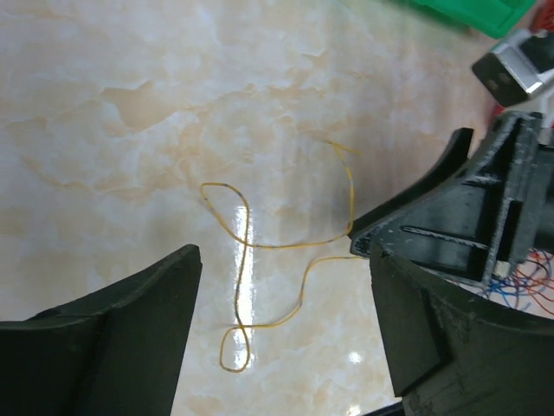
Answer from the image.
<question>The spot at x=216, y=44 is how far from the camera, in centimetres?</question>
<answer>I'd say 23.4cm.</answer>
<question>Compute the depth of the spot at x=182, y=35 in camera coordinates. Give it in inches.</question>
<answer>Approximately 8.8in.</answer>
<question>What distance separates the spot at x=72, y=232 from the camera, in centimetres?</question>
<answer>It's 19.1cm away.</answer>
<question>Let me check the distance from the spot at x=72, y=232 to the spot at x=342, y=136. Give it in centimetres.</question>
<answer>roughly 21.1cm</answer>
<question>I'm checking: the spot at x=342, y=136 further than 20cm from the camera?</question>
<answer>yes</answer>
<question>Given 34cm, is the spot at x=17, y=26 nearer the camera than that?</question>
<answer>yes</answer>
